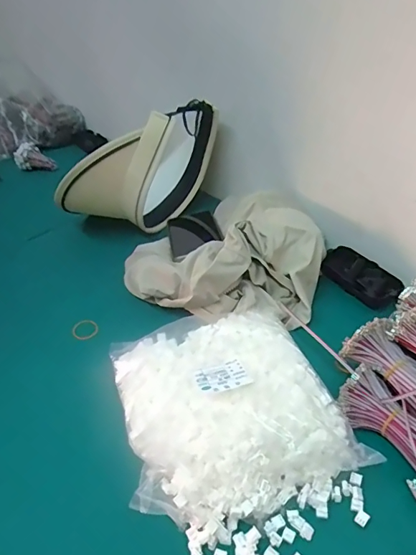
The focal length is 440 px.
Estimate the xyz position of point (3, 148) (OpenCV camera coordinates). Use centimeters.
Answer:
(-48.3, -30.5, 103.8)

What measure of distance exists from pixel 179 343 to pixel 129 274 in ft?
0.494

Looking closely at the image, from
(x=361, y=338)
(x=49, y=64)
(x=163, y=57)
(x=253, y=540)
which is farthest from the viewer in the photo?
(x=163, y=57)

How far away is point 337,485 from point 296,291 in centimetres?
22.5

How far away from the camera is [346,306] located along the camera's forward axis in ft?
1.810

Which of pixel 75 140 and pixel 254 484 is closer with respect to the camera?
pixel 254 484

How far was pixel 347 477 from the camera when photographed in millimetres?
380

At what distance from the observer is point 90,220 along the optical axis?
0.763m

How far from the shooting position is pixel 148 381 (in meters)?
0.431

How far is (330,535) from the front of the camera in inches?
13.88

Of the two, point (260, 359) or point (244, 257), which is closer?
point (260, 359)

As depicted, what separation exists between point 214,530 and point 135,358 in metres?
0.178

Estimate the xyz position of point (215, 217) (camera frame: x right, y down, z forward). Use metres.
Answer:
(0.012, -0.099, 0.723)

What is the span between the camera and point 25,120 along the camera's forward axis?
3.281ft

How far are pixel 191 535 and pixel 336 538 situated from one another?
0.383ft

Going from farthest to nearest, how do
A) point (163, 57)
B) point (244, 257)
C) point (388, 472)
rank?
point (163, 57), point (244, 257), point (388, 472)

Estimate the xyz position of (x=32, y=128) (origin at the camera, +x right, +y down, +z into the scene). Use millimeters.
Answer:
(-413, -351, 1033)

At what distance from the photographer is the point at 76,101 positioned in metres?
1.053

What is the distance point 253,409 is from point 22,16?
35.96 inches

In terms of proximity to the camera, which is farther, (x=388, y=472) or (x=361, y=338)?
(x=361, y=338)

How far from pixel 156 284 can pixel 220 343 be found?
0.127 meters

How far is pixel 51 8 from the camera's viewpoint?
0.925 metres

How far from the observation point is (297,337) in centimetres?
52.5
